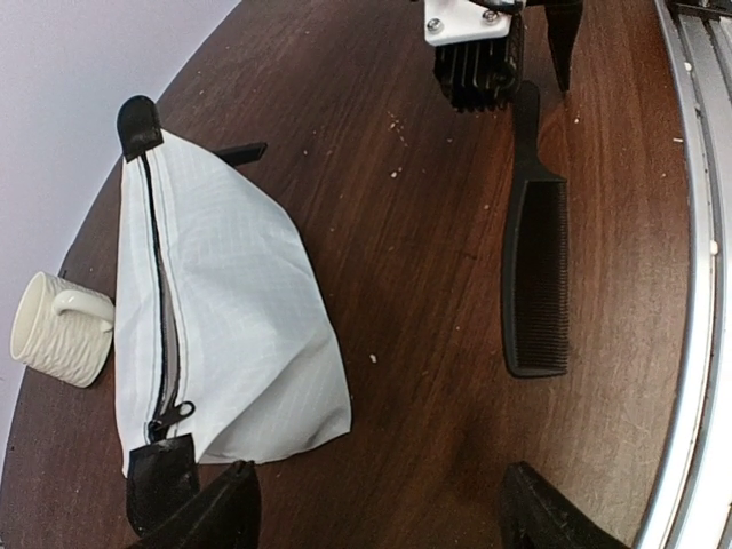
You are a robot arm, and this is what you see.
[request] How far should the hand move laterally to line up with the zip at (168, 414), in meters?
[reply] left by 0.077 meters
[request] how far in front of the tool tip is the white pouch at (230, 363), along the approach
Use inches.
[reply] 2.2 inches
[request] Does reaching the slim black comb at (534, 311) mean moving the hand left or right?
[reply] right
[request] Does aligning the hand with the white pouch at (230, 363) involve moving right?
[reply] no
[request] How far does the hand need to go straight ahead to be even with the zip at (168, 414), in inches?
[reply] 1.1 inches
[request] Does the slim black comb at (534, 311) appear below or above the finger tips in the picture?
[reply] above
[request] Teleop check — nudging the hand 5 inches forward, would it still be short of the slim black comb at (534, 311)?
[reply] no
